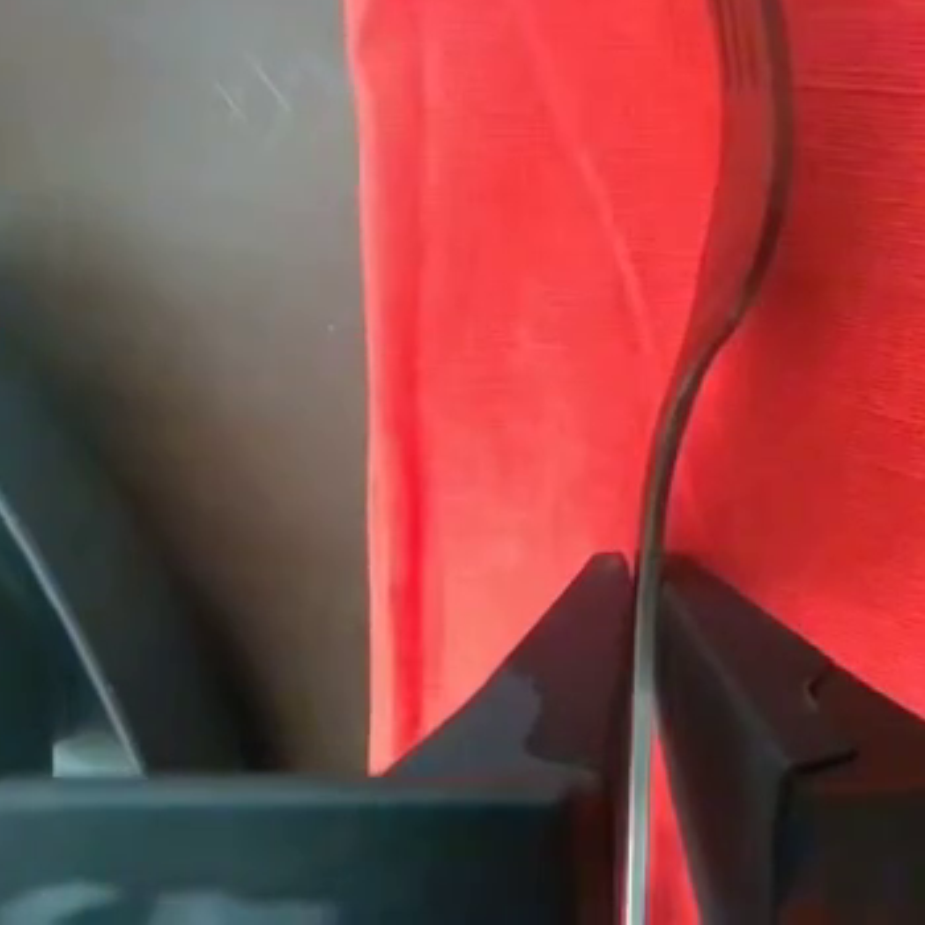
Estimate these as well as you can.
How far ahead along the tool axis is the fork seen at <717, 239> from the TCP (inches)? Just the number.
0.2
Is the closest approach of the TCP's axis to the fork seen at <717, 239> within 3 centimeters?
No
